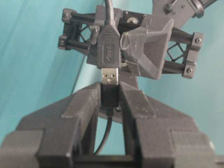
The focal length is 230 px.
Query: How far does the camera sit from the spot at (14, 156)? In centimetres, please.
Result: approx. 6.4 cm
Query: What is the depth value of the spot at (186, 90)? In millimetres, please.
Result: approx. 632 mm
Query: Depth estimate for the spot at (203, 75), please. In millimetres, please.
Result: approx. 611 mm
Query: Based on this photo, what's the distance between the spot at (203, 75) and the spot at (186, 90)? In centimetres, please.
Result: approx. 6.1 cm
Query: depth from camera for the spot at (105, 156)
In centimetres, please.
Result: approx. 7.3 cm
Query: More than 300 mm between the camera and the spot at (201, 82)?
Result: yep
